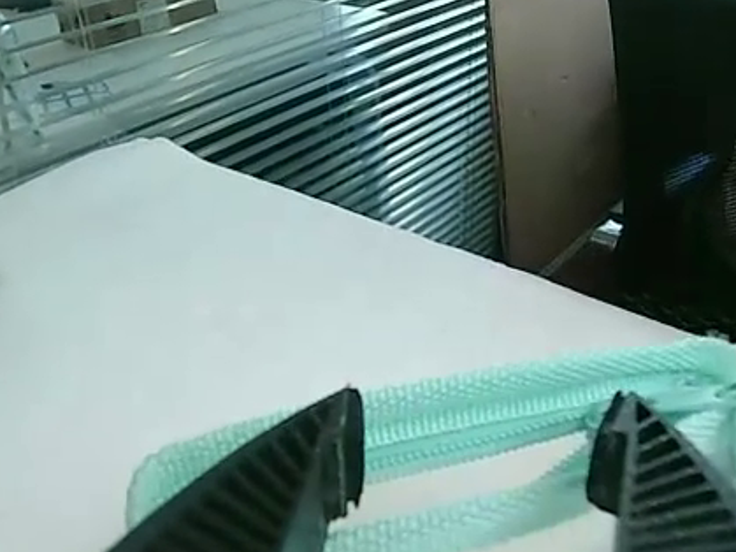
From the camera's viewpoint, the closer of the spot at pixel [431, 224] and the spot at pixel [255, 331] is the spot at pixel [255, 331].
Comparing how far the spot at pixel [534, 243] and the spot at pixel [250, 210] are from the camera, the nearer is the spot at pixel [250, 210].
The spot at pixel [394, 315] lies at roughly 52 centimeters from the camera.
In the depth comparison of the spot at pixel [264, 36] and the spot at pixel [134, 246], the closer one is the spot at pixel [134, 246].
Measured point to point, the spot at pixel [250, 210] and the spot at pixel [394, 315] are 20 centimeters apart.
Going straight from the spot at pixel [255, 331] to the spot at pixel [134, 246] covers 16 centimeters.
